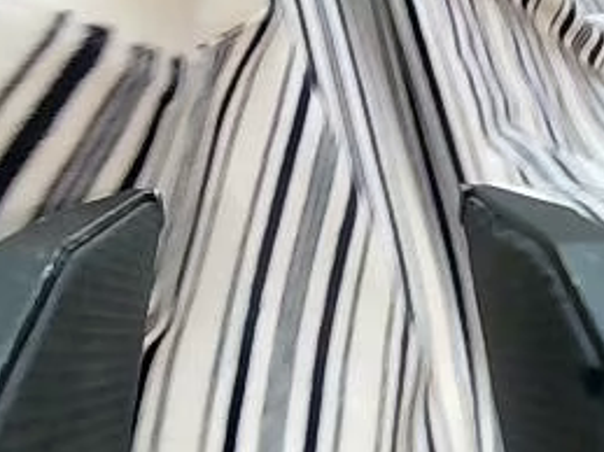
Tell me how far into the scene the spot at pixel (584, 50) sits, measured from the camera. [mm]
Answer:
It's 296 mm away.
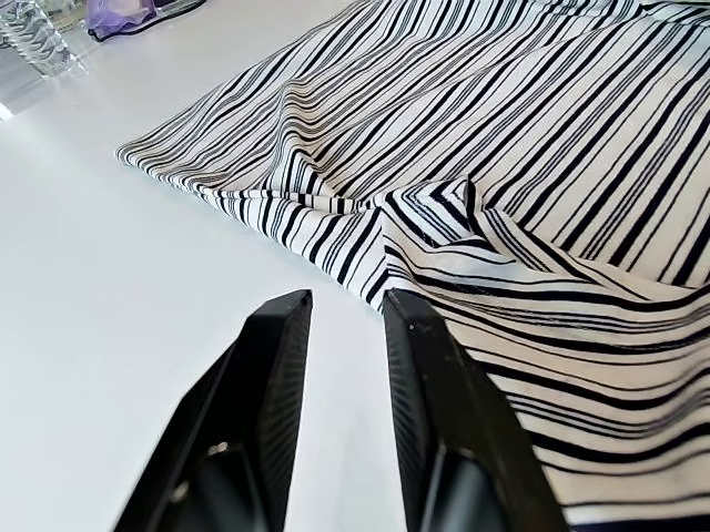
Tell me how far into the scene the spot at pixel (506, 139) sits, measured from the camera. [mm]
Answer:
It's 211 mm away.
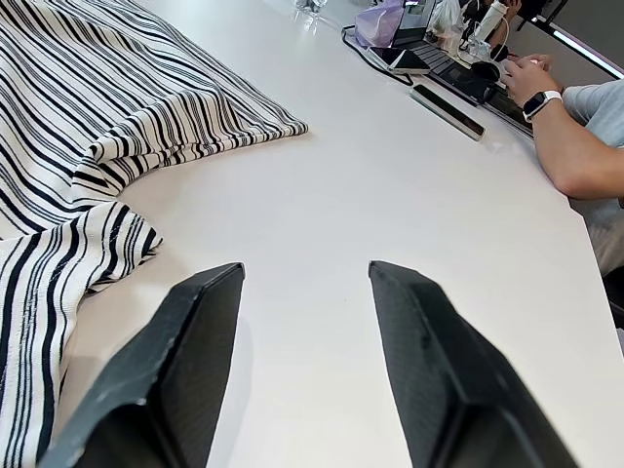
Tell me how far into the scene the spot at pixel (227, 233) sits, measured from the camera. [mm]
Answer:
It's 207 mm away.
